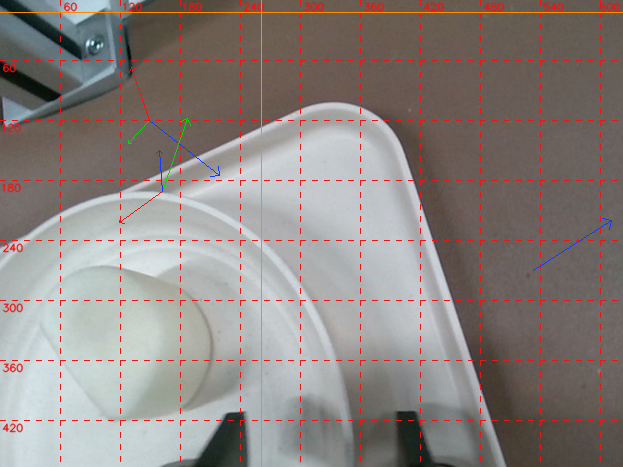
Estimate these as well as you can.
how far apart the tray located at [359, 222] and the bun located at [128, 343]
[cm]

9.4 cm

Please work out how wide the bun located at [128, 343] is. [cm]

4.9 cm

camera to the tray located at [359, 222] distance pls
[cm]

17.5 cm

